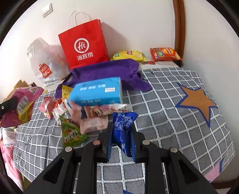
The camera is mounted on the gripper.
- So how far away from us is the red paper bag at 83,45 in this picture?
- 377 millimetres.
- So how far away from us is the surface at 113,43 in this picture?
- 475 millimetres.
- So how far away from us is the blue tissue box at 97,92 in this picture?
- 230 millimetres.
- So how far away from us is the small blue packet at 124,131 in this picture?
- 100 millimetres.
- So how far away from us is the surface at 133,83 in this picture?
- 294 millimetres.
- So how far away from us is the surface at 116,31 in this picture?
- 421 millimetres.
